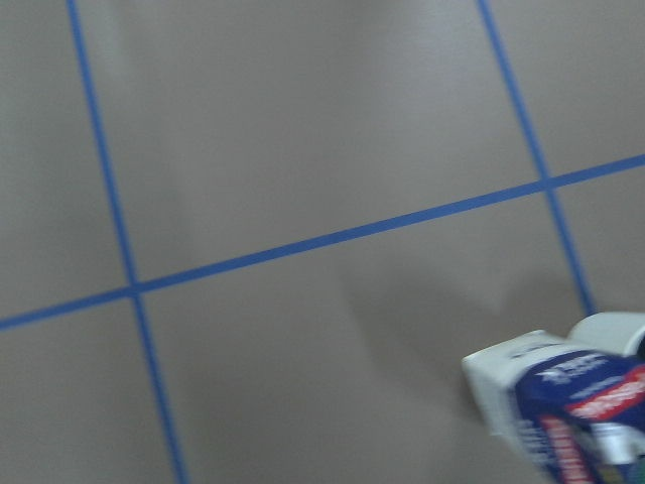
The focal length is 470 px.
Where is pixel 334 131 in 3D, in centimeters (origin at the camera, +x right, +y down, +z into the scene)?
(1.1, -10.8, 44.8)

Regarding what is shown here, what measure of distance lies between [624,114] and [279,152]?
324 millimetres

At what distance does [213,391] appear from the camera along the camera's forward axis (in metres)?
0.432

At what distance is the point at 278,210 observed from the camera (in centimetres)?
44.4

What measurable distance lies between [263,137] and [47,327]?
0.898 feet

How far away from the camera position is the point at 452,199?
0.436 meters

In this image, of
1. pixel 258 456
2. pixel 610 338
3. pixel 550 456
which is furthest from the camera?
pixel 258 456

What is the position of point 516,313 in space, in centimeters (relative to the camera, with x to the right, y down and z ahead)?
(17.5, 6.2, 42.3)

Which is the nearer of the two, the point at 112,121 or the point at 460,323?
the point at 460,323

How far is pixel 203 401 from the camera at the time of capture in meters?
0.431

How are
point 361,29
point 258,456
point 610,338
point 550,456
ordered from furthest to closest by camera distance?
point 361,29, point 258,456, point 610,338, point 550,456

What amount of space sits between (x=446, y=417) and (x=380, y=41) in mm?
357

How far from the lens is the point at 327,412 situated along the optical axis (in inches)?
16.70

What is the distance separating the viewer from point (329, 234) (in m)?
0.439

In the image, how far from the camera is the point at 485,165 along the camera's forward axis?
0.437 m

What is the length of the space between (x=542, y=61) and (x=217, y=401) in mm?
442

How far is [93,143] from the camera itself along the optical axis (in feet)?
1.509

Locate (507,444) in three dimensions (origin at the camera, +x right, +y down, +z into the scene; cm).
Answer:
(16.3, 17.6, 41.3)

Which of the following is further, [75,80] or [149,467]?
[75,80]

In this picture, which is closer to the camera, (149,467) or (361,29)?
(149,467)

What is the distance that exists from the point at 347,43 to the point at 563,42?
0.675ft

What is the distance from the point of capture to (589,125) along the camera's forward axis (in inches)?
17.15

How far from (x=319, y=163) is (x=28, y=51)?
1.048 ft
